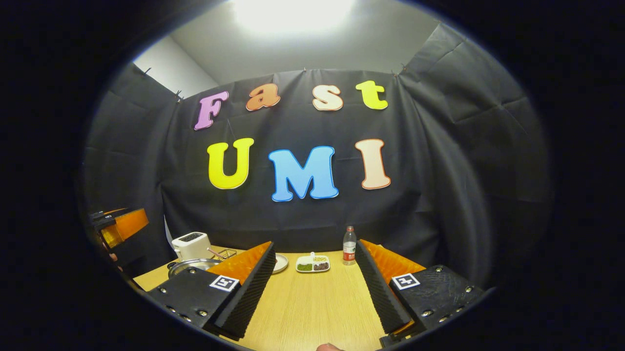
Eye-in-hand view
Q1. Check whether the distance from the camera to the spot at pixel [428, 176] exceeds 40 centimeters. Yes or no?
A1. Yes

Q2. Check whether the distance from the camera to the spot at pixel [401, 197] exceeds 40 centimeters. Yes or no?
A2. Yes

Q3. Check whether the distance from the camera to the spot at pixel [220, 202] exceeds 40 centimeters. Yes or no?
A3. Yes

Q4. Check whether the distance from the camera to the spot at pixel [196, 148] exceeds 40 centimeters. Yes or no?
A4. Yes

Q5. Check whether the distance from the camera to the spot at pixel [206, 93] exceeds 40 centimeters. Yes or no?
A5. Yes

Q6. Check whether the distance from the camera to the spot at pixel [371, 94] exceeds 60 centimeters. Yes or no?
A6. Yes

